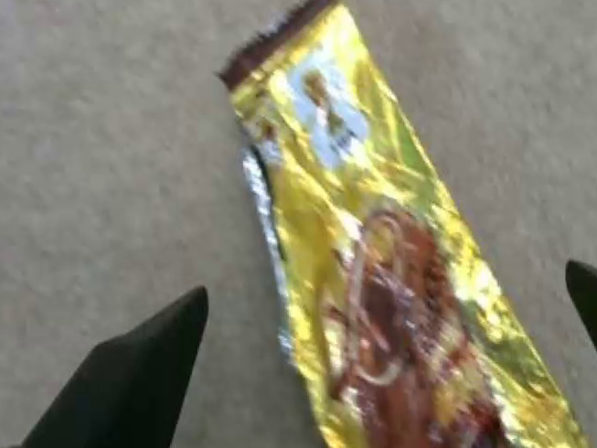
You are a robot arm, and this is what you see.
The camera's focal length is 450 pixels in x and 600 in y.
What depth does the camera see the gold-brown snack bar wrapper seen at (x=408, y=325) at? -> The gold-brown snack bar wrapper seen at (x=408, y=325) sits 13.2 cm from the camera.
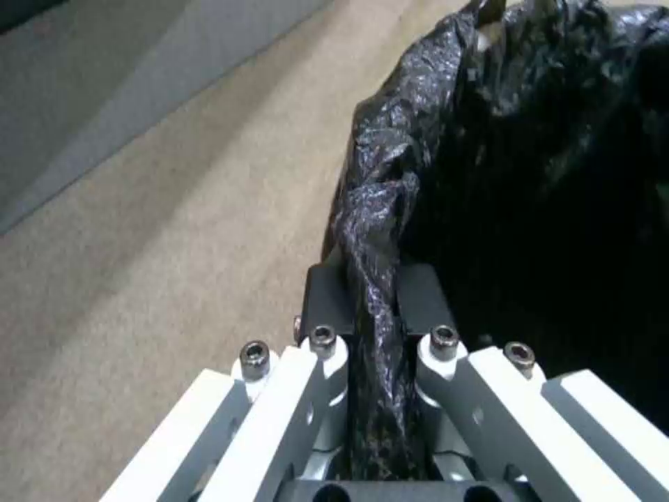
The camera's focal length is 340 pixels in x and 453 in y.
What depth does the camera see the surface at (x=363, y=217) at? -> The surface at (x=363, y=217) sits 11.0 cm from the camera.
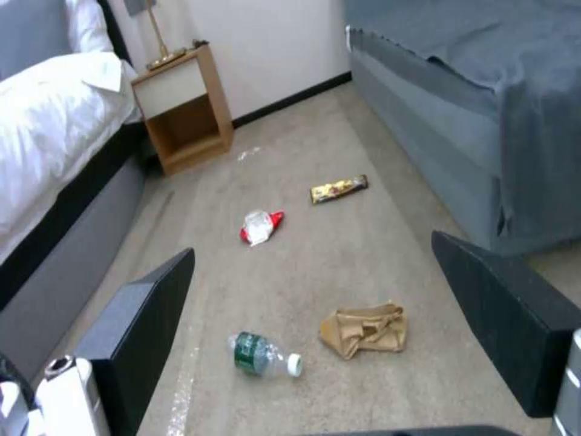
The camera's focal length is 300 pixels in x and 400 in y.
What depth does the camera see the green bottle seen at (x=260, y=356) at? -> The green bottle seen at (x=260, y=356) sits 62.8 cm from the camera.
